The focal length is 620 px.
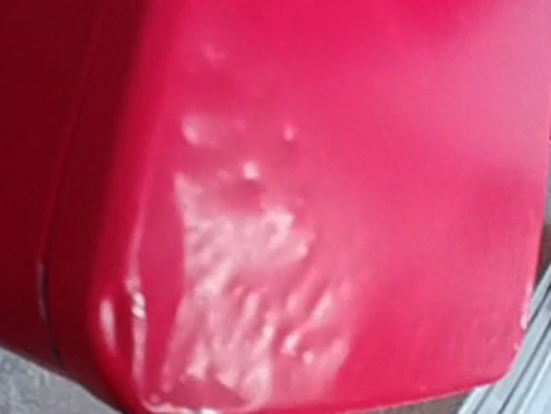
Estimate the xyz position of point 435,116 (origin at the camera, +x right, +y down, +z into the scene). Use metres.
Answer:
(0.035, -0.019, 0.134)

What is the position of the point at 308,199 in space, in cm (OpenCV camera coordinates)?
(0.5, -0.1, 9.9)

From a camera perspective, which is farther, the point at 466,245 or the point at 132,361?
the point at 466,245

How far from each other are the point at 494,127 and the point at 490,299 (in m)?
0.050

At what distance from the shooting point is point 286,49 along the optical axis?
0.304 ft

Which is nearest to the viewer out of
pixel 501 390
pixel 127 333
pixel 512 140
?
pixel 127 333

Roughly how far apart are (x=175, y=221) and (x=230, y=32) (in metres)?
0.027

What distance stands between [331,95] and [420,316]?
0.058 m

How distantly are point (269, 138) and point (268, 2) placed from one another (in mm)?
20

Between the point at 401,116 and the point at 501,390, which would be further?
the point at 501,390

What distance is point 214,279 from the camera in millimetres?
85

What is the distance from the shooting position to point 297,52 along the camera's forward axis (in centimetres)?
9.5

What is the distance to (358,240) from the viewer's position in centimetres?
11.2

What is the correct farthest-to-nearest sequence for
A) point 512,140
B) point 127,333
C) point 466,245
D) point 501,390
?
point 501,390 > point 512,140 > point 466,245 > point 127,333

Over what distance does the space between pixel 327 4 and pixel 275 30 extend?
0.049ft

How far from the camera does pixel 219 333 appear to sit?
0.283 feet

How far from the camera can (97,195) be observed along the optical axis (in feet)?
0.243

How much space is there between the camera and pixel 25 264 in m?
0.081

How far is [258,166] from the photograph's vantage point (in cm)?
8.9

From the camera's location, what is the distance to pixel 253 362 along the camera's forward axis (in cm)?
9.2

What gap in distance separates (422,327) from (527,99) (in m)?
0.094

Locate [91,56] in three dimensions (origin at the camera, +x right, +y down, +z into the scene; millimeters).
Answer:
(-24, -20, 79)

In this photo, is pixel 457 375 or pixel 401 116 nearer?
pixel 401 116
